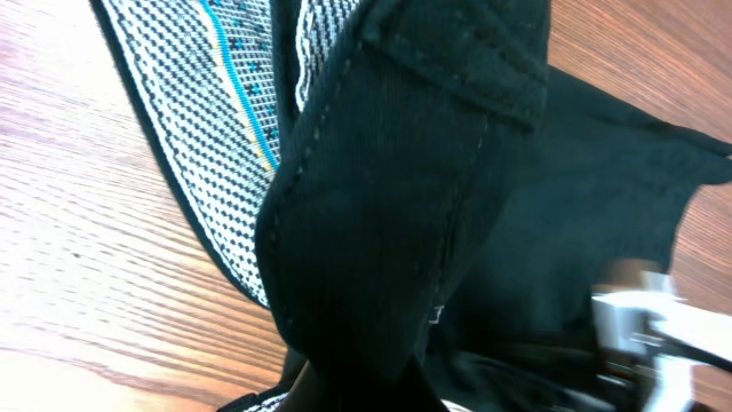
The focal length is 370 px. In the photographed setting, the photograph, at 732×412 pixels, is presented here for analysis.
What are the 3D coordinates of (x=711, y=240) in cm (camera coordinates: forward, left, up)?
(36.5, -34.2, -3.4)

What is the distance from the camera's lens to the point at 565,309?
34.2 centimetres

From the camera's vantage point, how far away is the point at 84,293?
0.765 feet

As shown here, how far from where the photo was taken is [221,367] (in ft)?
0.878

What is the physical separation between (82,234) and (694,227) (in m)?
0.508

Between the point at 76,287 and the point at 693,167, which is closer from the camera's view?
the point at 76,287

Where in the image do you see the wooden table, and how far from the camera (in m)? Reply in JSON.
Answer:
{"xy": [69, 285], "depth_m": 0.230}

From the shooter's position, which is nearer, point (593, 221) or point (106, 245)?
point (106, 245)

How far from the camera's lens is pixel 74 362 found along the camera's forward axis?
0.241 m

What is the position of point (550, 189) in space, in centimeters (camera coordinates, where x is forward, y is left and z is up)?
(31.0, -15.4, 1.5)

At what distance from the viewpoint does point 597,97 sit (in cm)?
29.5

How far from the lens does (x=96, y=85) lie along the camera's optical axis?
210 millimetres

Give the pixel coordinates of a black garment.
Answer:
(378,252)

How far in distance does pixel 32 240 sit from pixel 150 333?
89mm

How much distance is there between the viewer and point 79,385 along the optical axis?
245mm

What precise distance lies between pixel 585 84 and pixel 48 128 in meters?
0.365

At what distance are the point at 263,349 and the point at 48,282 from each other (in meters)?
0.142

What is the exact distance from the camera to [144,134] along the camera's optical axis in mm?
221

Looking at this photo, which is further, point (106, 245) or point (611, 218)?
point (611, 218)
